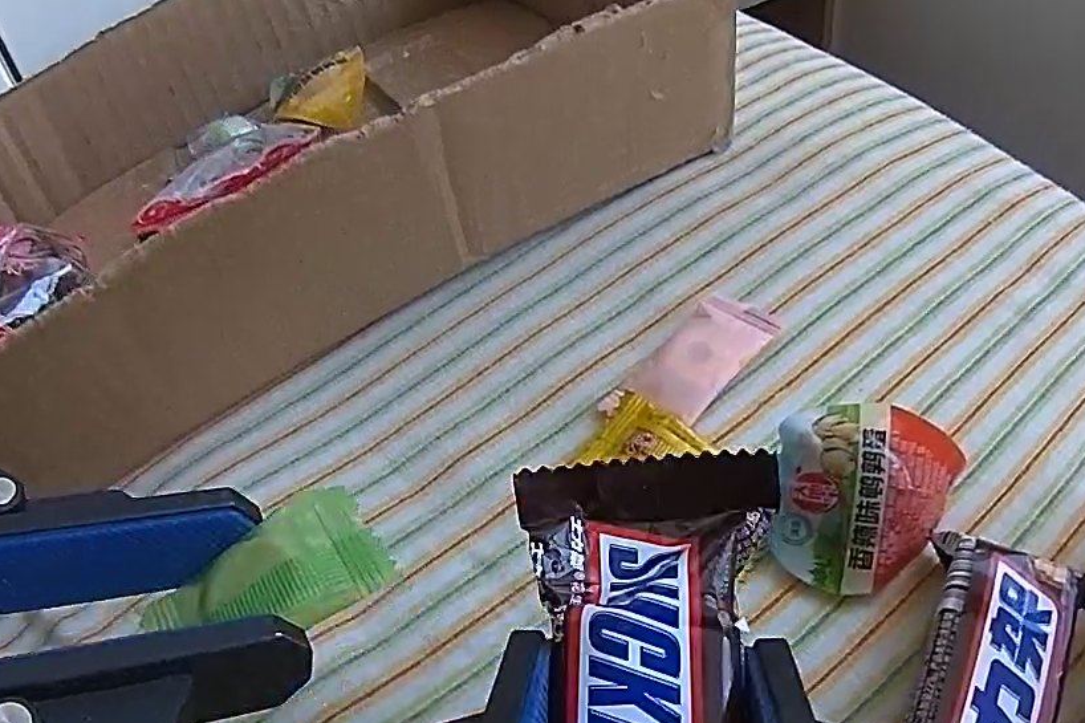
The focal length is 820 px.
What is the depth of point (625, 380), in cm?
20.0
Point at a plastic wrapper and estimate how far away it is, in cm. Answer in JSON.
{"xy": [865, 474], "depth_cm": 16.1}
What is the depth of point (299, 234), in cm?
17.3
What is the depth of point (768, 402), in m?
0.194
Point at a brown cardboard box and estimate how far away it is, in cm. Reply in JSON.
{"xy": [548, 43], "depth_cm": 17.8}
